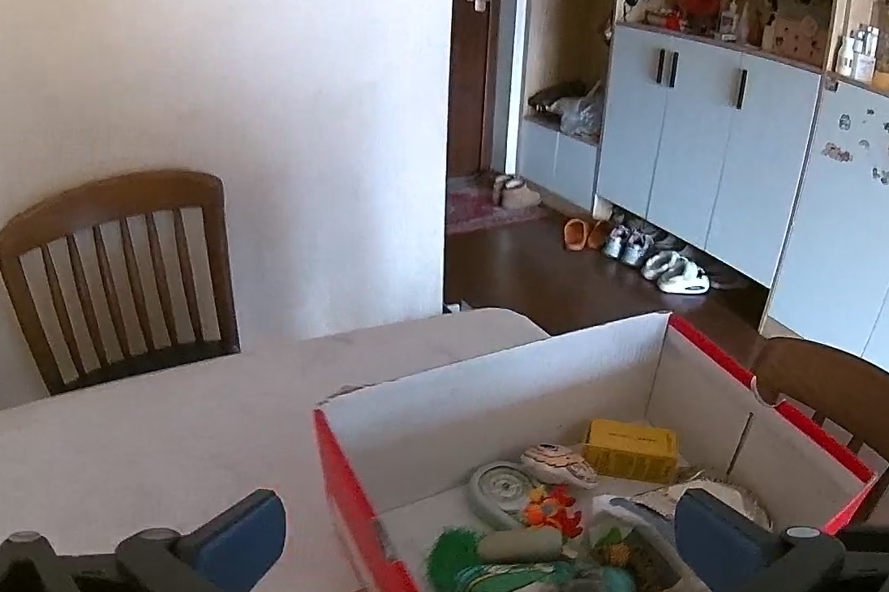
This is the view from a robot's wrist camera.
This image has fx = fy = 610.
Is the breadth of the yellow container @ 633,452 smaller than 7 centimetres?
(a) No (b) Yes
b

